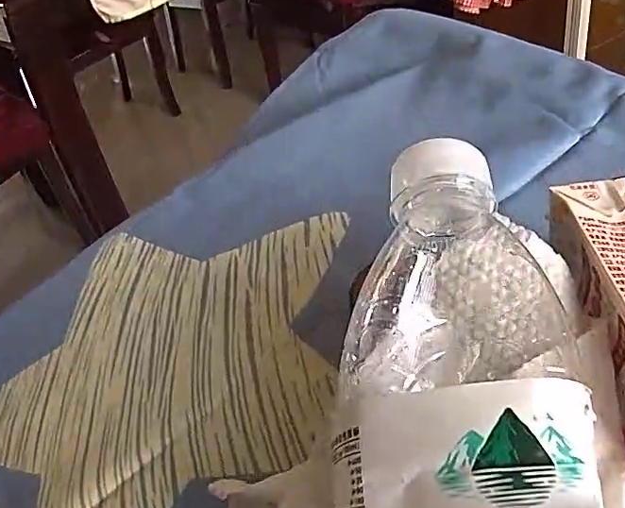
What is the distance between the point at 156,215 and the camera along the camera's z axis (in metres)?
0.343

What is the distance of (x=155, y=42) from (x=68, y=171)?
809mm

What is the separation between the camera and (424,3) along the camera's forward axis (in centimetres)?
149.2

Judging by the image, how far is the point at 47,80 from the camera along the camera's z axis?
52.43 inches

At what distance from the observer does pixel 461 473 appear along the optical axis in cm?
11.2

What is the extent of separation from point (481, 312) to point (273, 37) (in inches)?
74.35

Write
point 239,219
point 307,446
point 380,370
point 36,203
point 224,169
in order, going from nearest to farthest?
point 380,370 → point 307,446 → point 239,219 → point 224,169 → point 36,203

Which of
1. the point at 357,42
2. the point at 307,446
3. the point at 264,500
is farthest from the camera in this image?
the point at 357,42

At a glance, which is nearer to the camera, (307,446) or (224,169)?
(307,446)

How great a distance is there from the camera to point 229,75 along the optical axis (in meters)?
2.246

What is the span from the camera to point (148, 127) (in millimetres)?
2187

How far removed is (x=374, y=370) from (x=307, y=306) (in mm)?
120

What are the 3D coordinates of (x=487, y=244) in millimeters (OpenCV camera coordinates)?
(48, -3, 157)

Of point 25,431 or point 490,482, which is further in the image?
point 25,431

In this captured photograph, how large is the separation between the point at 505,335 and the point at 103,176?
5.080ft

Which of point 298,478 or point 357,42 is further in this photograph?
point 357,42

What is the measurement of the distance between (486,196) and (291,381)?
0.107 meters

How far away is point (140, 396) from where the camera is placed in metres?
0.242

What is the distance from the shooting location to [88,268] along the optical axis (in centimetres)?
32.3

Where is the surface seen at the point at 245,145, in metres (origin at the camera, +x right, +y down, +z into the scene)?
(-0.045, -0.071, 0.379)

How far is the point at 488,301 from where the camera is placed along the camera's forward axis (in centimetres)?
14.3

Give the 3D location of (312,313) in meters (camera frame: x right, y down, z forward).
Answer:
(0.000, 0.026, 0.251)

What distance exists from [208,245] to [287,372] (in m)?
0.103
